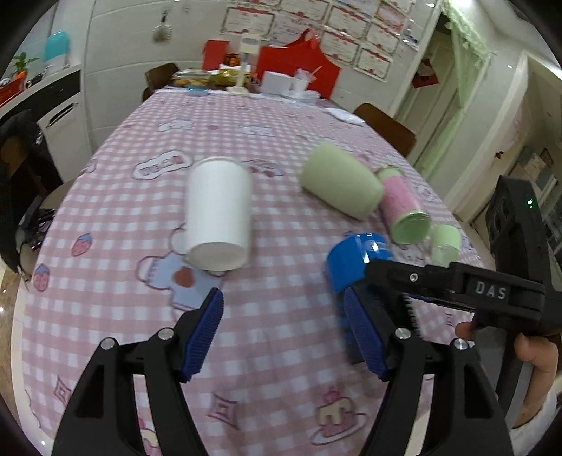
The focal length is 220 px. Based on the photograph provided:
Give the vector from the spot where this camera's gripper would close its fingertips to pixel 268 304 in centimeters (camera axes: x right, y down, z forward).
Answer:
(-1.2, 2.6, 5.3)

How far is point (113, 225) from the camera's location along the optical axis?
0.183 meters

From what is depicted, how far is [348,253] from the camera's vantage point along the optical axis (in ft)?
0.572

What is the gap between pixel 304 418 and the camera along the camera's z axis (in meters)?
0.122

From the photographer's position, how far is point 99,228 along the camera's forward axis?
0.173m

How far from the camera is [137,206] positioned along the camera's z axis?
20.9 cm

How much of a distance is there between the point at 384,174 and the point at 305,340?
28.8cm

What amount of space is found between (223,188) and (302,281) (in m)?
0.114

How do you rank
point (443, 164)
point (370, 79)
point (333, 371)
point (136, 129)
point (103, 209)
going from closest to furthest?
point (333, 371), point (103, 209), point (136, 129), point (370, 79), point (443, 164)

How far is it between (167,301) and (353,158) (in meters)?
0.270

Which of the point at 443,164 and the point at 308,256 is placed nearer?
the point at 308,256

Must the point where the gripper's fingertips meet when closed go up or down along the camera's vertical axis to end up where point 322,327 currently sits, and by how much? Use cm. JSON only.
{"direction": "down", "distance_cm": 4.9}

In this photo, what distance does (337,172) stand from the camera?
0.837ft

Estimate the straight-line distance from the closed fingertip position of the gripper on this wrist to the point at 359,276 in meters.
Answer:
0.068

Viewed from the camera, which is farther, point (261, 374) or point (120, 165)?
point (120, 165)

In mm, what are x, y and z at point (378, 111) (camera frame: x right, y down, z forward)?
(476, -610, 869)

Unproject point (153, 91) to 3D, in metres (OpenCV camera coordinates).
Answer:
(-0.418, -0.467, 0.494)

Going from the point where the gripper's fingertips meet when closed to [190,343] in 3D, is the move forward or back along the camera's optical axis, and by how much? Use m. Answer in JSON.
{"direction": "back", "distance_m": 0.059}

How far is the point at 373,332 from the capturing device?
0.252 ft

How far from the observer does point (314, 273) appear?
0.219 meters

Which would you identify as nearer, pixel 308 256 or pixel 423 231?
pixel 308 256

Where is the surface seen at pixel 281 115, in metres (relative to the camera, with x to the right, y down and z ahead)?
(-0.003, -0.330, 0.536)

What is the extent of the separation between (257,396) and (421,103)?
100.69 inches

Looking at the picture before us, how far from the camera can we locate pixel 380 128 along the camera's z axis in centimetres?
84.7

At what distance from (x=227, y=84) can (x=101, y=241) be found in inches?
29.90

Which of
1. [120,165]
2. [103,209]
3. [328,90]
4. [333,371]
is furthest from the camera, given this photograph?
[328,90]

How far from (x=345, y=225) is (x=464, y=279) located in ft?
0.698
